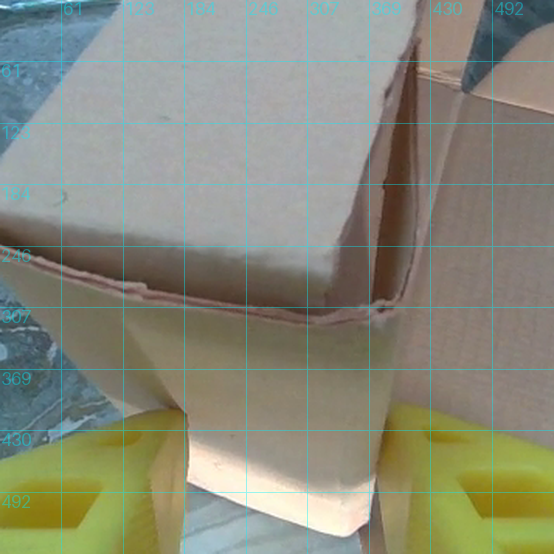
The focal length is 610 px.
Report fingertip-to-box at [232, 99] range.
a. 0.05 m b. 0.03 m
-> a.
